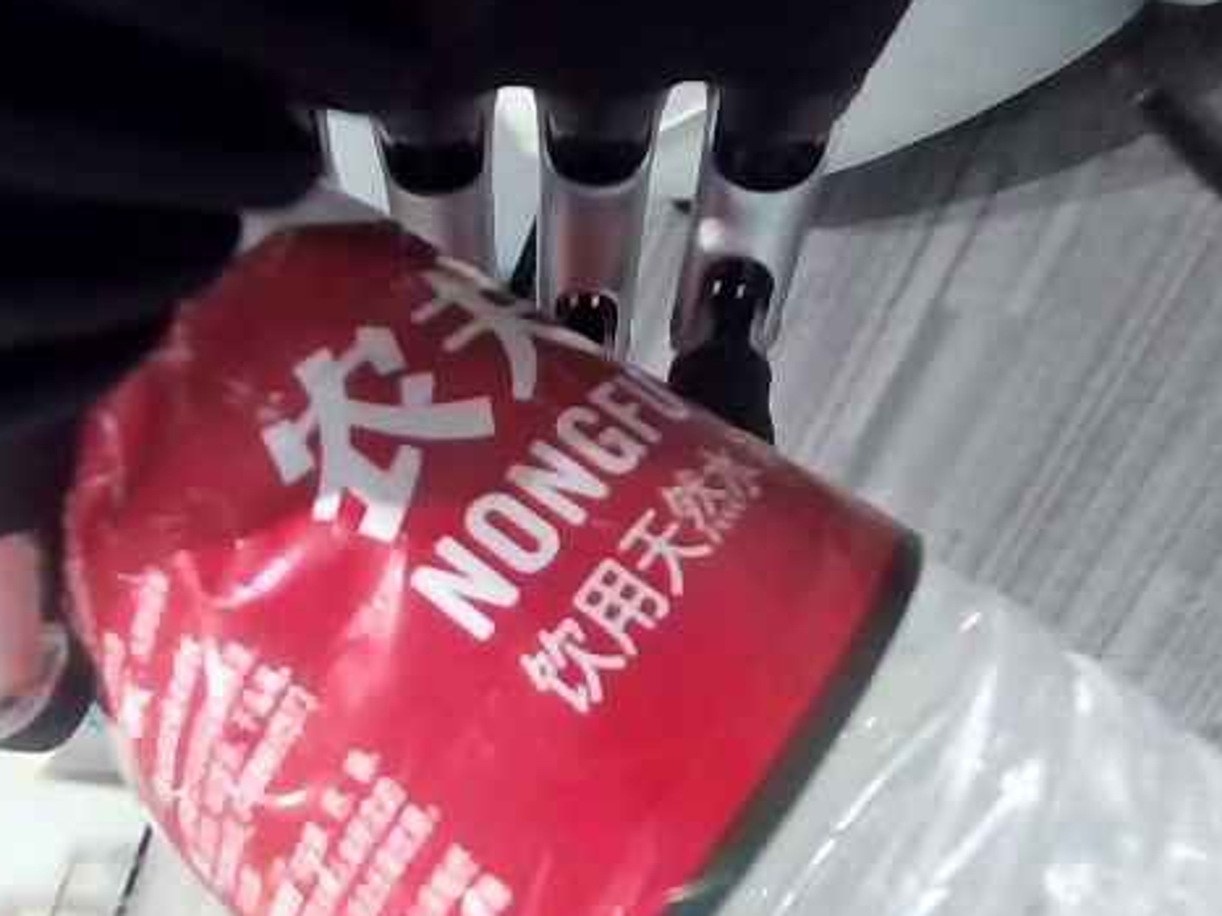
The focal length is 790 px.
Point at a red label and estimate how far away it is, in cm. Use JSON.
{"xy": [459, 624], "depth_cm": 7.1}
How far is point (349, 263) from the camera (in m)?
0.086
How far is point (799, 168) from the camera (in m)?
0.099
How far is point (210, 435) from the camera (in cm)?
7.9
